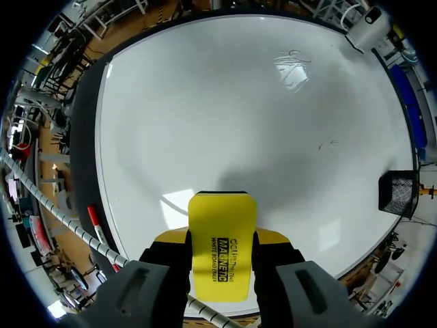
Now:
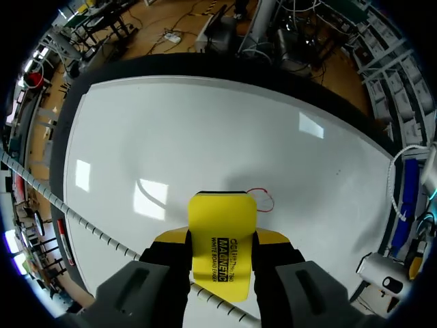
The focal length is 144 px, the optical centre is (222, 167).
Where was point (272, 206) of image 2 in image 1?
[309, 58]
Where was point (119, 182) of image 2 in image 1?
[185, 75]
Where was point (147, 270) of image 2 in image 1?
on the gripper
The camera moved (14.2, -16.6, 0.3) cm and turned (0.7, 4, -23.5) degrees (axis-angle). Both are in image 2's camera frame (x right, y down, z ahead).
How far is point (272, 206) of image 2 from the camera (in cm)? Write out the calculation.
In image 1: (309, 58)
Lens distortion: too large to triangulate
Depth ≈ 17.7 cm
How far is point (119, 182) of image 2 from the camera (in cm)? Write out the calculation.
In image 1: (185, 75)
Lens distortion: too large to triangulate
Depth ≈ 17.1 cm
